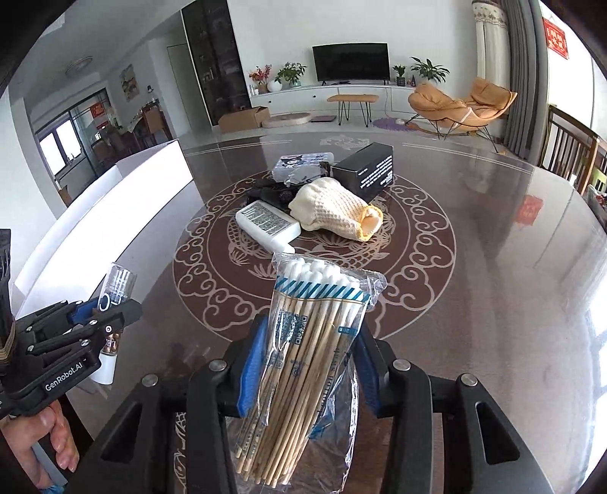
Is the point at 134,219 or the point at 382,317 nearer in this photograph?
the point at 382,317

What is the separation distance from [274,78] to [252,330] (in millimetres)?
3321

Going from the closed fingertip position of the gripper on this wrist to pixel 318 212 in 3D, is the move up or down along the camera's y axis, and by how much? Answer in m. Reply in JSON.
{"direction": "up", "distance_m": 0.085}

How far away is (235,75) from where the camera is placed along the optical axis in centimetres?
237.0

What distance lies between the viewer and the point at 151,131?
297.0cm

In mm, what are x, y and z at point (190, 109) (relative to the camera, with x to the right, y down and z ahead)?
(-2295, -2963, 3424)

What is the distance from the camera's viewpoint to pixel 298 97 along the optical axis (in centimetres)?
235.0

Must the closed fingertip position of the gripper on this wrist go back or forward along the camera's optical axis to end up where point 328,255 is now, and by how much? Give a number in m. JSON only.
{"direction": "forward", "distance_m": 0.106}

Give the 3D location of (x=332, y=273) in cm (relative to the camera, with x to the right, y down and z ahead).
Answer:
(1.2, 0.6, 11.4)

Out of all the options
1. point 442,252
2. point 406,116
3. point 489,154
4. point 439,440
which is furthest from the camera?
point 406,116

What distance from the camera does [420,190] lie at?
293 mm

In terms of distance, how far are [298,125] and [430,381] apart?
2774 millimetres

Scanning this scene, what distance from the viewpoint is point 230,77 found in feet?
7.872

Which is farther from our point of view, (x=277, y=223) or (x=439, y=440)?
(x=277, y=223)

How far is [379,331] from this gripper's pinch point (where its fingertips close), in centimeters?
7.3

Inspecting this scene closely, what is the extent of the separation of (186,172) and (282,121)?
2.393 m

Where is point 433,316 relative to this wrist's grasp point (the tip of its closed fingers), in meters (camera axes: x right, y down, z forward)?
(0.105, 0.010, 0.043)

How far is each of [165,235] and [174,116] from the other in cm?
471.8

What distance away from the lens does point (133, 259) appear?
289 mm

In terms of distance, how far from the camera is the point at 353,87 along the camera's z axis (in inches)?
80.96

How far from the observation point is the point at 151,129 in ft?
9.703

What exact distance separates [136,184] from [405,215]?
0.423m

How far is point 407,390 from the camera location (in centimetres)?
6.2

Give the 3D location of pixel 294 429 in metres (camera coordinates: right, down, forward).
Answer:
(-0.006, 0.075, 0.085)

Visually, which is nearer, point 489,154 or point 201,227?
point 201,227

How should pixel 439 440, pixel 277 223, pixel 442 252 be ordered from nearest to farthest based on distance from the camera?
pixel 439 440 < pixel 442 252 < pixel 277 223

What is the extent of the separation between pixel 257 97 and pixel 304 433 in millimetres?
3352
